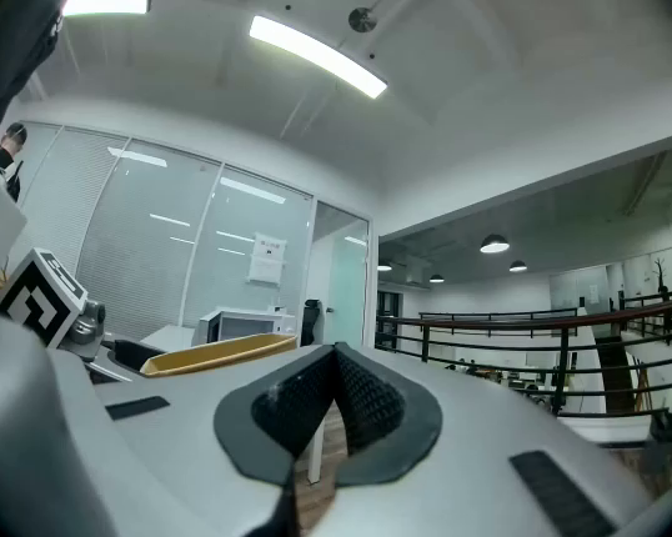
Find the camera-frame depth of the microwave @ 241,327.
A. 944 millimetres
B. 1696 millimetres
A
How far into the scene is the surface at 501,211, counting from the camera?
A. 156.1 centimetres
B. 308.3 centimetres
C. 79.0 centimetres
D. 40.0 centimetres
B
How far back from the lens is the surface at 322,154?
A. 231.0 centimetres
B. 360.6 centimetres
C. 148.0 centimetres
A
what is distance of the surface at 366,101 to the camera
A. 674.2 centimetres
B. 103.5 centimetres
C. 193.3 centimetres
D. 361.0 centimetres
C
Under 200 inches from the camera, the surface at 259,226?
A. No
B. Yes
B
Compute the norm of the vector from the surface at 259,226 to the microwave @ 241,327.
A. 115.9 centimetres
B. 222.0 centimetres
A
